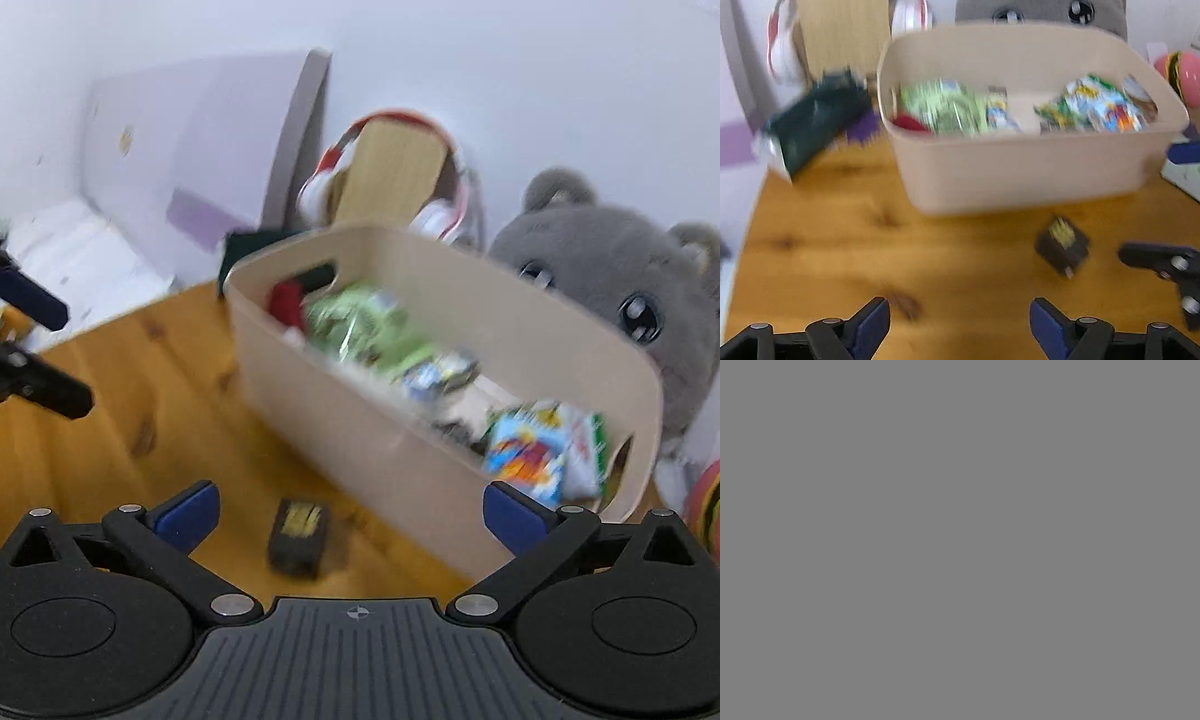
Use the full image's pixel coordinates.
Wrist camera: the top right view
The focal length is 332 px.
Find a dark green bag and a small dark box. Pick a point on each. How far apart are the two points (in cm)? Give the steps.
Dark green bag: at (815, 122), depth ≈ 36.7 cm
Small dark box: at (1060, 247), depth ≈ 28.2 cm
Gap across the image ≈ 30.7 cm
Depth gap = 36.7 - 28.2 = 8.5 cm
Total distance = √(gap across the image² + depth gap²) = √(30.7² + 8.5²) = 31.9 cm
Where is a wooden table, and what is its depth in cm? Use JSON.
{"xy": [828, 255], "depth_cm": 31.5}
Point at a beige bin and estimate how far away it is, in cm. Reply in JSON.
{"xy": [1024, 174], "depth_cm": 27.5}
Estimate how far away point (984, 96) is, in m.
0.41
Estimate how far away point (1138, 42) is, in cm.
45.3
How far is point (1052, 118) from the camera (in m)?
0.39
